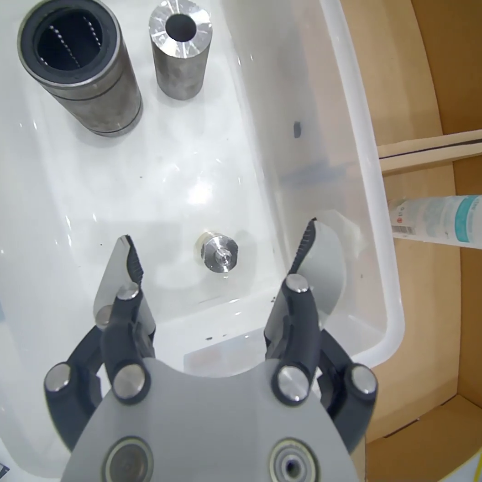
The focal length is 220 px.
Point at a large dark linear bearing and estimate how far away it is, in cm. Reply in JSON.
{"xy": [81, 78], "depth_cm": 10.4}
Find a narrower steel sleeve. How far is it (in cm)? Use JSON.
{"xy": [181, 54], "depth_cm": 12.9}
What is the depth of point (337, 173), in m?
0.115
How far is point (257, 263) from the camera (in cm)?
19.7
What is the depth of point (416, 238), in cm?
17.9
